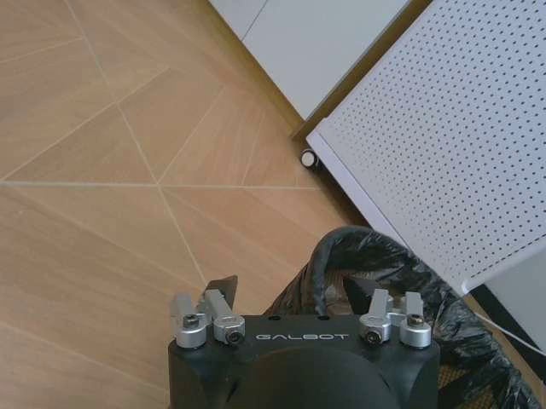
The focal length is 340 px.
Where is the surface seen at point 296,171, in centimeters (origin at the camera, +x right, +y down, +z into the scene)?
(6.2, -10.4, 94.1)

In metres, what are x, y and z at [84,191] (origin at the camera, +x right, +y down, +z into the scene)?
(-0.261, -0.024, 0.458)

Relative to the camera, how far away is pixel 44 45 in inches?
24.09

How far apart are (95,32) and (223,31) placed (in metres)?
0.605

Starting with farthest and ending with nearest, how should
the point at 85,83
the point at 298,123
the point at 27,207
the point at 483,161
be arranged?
the point at 298,123 > the point at 483,161 > the point at 85,83 > the point at 27,207

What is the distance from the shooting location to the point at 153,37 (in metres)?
0.917

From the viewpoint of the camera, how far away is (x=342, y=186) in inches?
36.38

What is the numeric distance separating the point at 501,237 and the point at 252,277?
0.539 metres

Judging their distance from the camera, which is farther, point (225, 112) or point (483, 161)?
point (225, 112)

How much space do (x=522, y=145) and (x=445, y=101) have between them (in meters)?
0.183

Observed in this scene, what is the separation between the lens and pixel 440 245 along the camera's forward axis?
0.777 metres

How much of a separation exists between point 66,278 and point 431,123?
779mm

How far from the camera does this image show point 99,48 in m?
0.715

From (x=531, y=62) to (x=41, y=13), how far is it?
98.8 cm

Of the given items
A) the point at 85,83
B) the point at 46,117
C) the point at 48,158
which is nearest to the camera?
the point at 48,158

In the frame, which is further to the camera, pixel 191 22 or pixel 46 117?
pixel 191 22

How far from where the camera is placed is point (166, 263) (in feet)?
1.533

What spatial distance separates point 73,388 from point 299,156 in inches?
32.62

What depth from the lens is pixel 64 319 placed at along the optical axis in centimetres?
34.4

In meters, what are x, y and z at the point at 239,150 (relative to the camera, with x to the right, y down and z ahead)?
(-0.084, -0.141, 0.809)

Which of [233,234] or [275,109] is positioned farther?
[275,109]

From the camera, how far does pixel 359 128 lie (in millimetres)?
893

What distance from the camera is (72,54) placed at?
2.112ft
